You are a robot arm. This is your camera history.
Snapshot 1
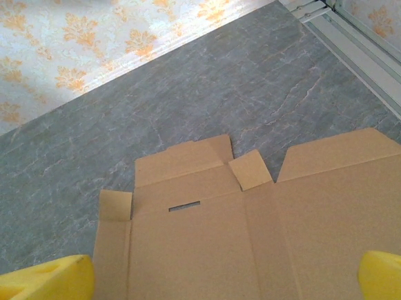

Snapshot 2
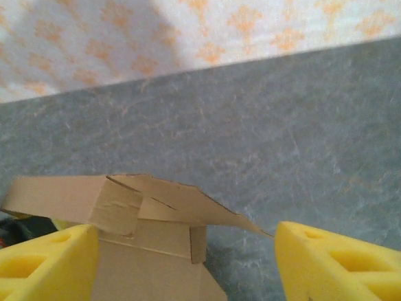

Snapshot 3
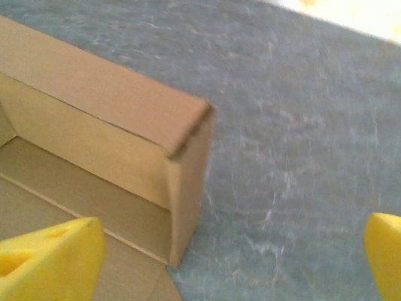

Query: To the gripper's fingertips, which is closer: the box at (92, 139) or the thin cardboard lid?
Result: thin cardboard lid
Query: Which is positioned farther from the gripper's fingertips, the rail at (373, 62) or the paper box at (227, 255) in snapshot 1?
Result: rail
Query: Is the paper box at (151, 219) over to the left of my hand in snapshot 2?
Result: Yes.
